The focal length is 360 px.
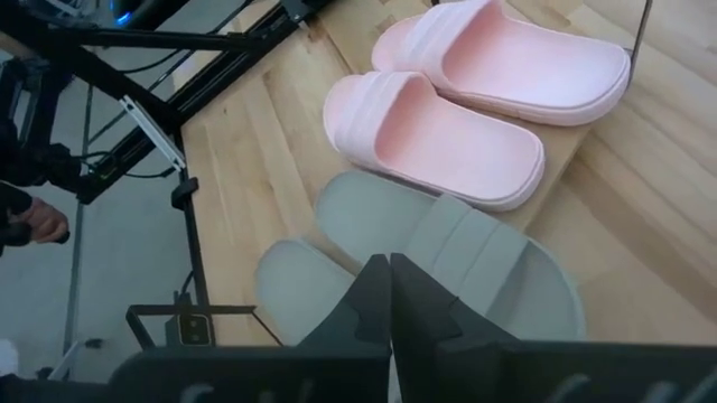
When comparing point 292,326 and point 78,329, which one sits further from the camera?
point 78,329

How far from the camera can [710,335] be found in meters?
0.268

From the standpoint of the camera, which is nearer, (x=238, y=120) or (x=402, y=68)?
(x=402, y=68)

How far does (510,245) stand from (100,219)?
9.510 feet

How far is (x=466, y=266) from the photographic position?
26.4 centimetres

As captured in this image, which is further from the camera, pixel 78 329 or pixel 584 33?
pixel 78 329

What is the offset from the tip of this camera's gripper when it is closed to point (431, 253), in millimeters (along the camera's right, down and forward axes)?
(47, 18, 165)

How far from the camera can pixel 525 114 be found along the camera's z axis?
32.1 cm

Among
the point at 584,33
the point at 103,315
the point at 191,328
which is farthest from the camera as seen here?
the point at 103,315

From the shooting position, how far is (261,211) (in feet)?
1.720

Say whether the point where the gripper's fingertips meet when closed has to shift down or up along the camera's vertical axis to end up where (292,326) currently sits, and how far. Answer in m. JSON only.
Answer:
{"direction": "down", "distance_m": 0.098}

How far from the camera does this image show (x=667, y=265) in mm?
289

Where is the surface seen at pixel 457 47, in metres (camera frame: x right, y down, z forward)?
(0.096, -0.149, 0.343)

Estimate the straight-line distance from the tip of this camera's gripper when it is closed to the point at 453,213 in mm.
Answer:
182

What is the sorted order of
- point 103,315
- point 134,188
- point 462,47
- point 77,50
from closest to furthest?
point 462,47
point 77,50
point 103,315
point 134,188

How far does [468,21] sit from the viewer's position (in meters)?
0.338

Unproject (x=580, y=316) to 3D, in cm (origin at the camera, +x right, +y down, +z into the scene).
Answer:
(15.6, 7.7, 25.0)

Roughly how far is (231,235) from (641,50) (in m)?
0.538

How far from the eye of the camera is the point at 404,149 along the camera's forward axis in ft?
1.165

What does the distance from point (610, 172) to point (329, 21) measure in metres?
0.486

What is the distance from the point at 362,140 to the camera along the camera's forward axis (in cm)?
35.4

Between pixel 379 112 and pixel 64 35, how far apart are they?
51.8 centimetres

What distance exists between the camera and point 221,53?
0.705m

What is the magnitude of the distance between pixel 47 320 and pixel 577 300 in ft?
10.022

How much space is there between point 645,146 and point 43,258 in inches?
137.90

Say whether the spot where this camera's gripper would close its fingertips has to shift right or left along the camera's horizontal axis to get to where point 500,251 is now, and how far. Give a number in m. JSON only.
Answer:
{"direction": "right", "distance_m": 0.093}

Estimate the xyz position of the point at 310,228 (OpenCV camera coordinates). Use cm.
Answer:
(-5.6, 3.0, 45.9)
